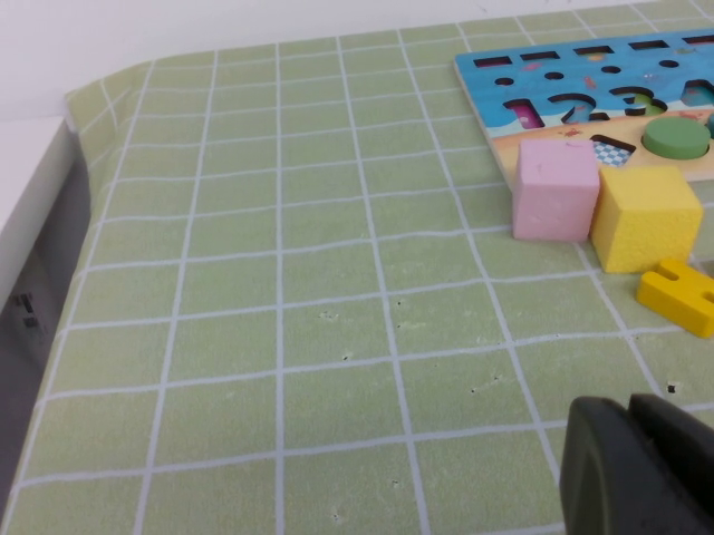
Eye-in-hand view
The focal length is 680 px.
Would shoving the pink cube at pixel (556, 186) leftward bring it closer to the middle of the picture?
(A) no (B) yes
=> B
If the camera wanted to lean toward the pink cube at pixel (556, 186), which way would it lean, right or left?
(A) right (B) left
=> A
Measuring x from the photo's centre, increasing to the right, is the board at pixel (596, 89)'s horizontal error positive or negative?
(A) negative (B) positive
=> B
